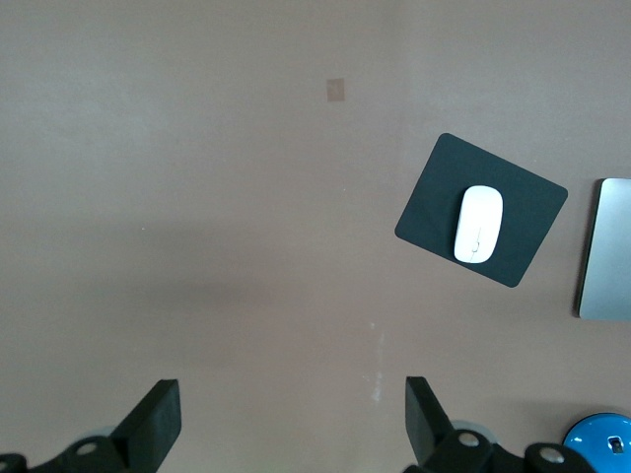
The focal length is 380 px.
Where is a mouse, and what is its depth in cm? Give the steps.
Pixel: (483, 202)
Endpoints: (472, 262), (486, 186)
Span in the image = sqrt((486 - 472)**2 + (262 - 186)**2) = 77 px
Actual span ~ 11.0 cm
Distance = focal length * actual span / span in the image = 380 * 11.0 / 77 = 54.3 cm
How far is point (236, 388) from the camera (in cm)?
61.7
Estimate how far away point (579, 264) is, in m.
0.566
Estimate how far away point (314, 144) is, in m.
0.543
